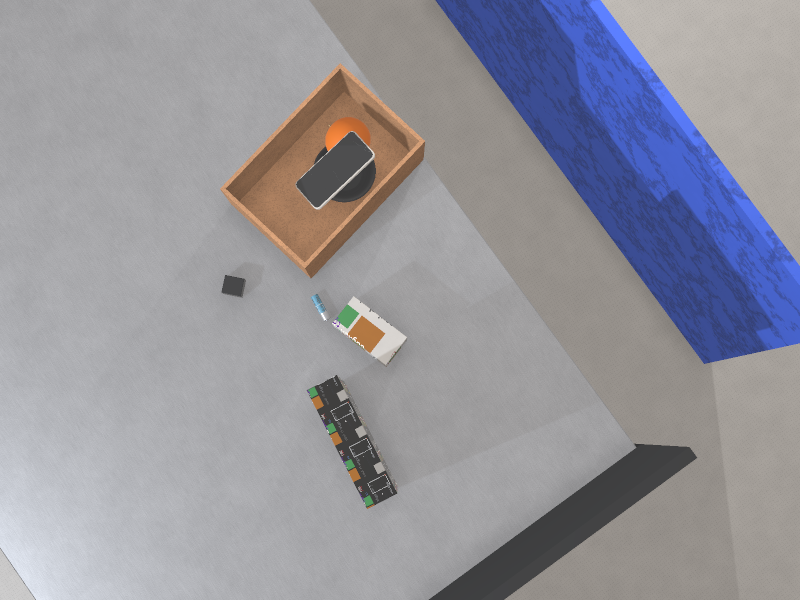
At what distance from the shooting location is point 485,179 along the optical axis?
11.217 feet

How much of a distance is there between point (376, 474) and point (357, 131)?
62.7 centimetres

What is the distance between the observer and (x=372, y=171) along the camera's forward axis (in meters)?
2.59

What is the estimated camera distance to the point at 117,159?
262.1 cm

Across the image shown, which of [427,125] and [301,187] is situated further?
[427,125]

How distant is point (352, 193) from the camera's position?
2.60m

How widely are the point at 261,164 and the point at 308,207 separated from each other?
0.435ft

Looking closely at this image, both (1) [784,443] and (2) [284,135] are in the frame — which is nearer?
(2) [284,135]

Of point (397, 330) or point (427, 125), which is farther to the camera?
point (427, 125)

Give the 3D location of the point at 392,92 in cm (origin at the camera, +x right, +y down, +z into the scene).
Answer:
(-1.8, -49.8, 343.8)

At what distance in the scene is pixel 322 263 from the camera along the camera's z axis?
8.430 feet

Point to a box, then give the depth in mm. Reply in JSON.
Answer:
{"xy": [369, 331], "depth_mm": 2515}

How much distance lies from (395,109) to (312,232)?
0.91m

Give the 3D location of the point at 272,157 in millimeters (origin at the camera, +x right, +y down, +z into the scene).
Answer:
(-228, -255, 2559)

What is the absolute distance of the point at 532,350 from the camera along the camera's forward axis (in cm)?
259.0

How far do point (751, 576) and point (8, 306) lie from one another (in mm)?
1812

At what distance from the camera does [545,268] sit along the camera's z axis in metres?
3.40

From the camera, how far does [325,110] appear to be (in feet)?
8.61
